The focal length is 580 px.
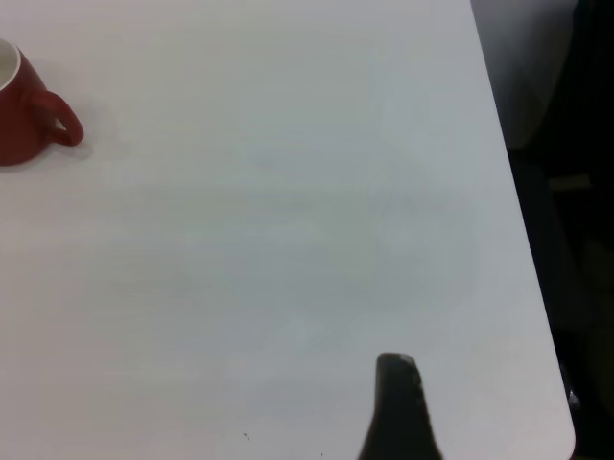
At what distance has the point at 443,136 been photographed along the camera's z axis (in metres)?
0.571

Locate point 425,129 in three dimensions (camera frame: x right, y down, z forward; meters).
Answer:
(0.121, -0.103, 0.574)

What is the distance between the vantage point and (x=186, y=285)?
487 mm

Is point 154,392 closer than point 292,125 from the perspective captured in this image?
Yes

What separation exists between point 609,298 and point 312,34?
463 mm

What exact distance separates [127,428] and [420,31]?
49.2 centimetres

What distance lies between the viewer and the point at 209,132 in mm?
563

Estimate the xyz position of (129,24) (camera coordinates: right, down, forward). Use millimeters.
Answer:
(-184, -225, 627)

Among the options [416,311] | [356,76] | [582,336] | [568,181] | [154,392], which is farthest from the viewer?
[568,181]

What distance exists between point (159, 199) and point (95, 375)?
161 millimetres

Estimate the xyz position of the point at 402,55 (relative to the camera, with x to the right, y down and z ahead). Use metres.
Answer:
(0.106, -0.191, 0.620)

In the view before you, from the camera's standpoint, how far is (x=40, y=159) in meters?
0.541

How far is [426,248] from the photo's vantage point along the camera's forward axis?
0.511 metres

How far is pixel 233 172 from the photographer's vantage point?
1.780 ft

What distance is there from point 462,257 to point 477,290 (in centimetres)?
3.2

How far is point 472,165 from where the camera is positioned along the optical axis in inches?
21.87

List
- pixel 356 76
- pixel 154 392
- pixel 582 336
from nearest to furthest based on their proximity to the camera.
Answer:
pixel 154 392 < pixel 356 76 < pixel 582 336

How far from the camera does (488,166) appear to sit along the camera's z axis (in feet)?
1.822

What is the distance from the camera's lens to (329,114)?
1.900 ft

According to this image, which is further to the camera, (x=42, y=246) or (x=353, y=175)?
(x=353, y=175)

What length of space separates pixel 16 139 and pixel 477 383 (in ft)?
1.431

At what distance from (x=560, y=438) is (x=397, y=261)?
18.2cm

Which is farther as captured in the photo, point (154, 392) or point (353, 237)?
point (353, 237)
